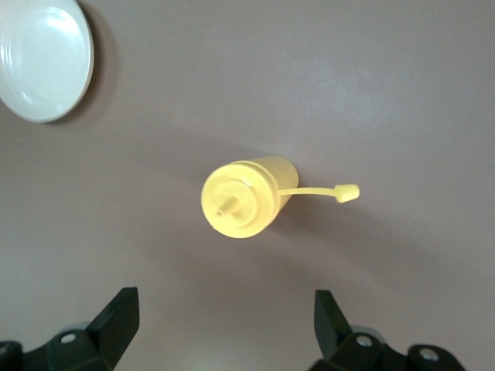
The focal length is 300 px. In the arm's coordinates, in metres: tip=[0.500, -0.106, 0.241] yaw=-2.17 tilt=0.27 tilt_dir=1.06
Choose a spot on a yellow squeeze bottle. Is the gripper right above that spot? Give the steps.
Yellow squeeze bottle: pixel (244, 193)
Where the gripper would land: (288, 206)
Error right in the image ≈ -0.011 m
Error up in the image ≈ 0.045 m
Image right, in the arm's axes = (cos(yaw), sin(yaw)) = (cos(-2.17), sin(-2.17)) = (-0.564, -0.826)
Image up, in the arm's axes = (-sin(yaw), cos(yaw)) = (0.826, -0.564)
Move = error right × image right + error up × image up = -0.011 × (-0.564, -0.826) + 0.045 × (0.826, -0.564) = (0.043, -0.016) m
Goal = tip + move = (0.500, -0.106) + (0.043, -0.016) = (0.543, -0.122) m
Distance to move = √(0.043² + (-0.016)²) = 0.046 m
Lined up (within 0.02 m)? 0.046 ≥ 0.02, so no
